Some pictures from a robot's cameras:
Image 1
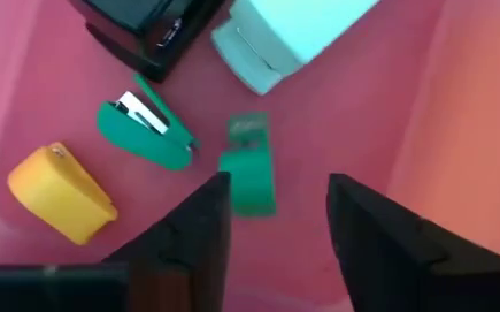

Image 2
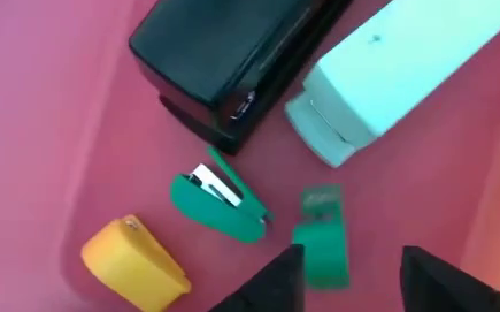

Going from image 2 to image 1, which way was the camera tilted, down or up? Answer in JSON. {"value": "down"}
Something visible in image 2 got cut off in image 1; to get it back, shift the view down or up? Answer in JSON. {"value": "up"}
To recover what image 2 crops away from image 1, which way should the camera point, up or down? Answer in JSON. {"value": "down"}
